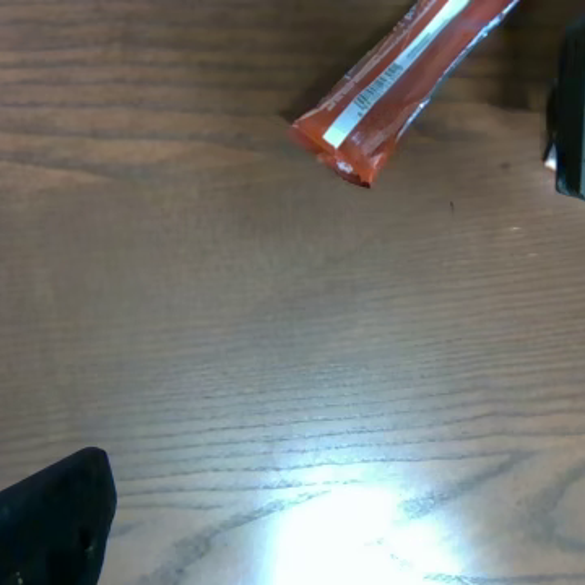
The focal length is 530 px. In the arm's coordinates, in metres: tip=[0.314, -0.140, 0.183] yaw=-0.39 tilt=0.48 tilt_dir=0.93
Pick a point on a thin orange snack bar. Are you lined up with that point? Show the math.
Thin orange snack bar: at (348, 130)
Spot straight below the gripper: (313, 359)
Error right in the picture ≈ 0.014 m
Error up in the picture ≈ 0.116 m
Picture right, in the arm's axes = (cos(yaw), sin(yaw)) = (cos(-0.39), sin(-0.39)) = (0.925, -0.380)
Picture up, in the arm's axes = (-sin(yaw), cos(yaw)) = (0.380, 0.925)
Move = error right × picture right + error up × picture up = 0.014 × (0.925, -0.380) + 0.116 × (0.380, 0.925) = (0.057, 0.102) m
New position = tip + move = (0.314, -0.140) + (0.057, 0.102) = (0.371, -0.038) m
Distance to move = √(0.057² + 0.102²) = 0.117 m
Lined up (within 0.02 m)? 0.117 ≥ 0.02, so no
